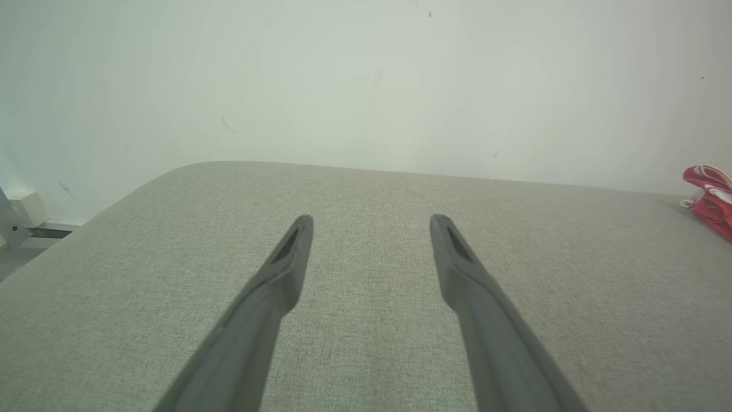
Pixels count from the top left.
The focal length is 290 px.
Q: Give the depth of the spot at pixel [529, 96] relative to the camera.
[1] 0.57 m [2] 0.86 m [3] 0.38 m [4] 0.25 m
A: 1
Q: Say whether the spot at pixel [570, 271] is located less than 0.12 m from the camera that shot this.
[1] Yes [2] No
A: 2
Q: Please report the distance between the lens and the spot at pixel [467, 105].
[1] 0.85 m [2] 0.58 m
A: 2
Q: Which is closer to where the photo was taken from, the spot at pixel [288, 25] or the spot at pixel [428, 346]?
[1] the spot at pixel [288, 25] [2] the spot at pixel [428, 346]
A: 2
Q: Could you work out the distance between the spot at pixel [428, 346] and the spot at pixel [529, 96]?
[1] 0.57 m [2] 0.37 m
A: 1
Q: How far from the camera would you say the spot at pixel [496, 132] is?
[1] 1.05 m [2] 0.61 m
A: 2
